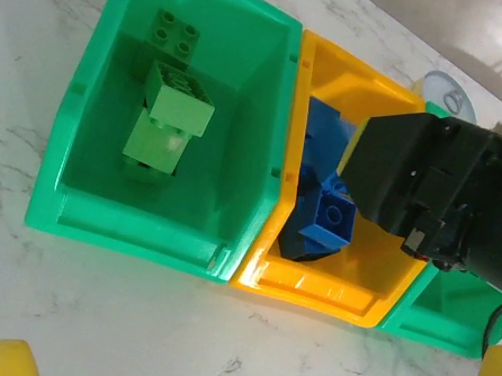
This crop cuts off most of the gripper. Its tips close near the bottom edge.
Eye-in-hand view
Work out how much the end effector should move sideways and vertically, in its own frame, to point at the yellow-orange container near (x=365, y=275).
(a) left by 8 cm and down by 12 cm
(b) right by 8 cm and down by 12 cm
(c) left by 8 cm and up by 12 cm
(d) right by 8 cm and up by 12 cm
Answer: (b) right by 8 cm and down by 12 cm
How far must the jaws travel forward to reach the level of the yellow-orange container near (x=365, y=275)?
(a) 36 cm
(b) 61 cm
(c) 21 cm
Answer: (c) 21 cm
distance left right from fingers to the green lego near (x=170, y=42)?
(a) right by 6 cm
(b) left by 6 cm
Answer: (b) left by 6 cm
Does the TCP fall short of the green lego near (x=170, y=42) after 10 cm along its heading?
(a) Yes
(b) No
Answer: (a) Yes
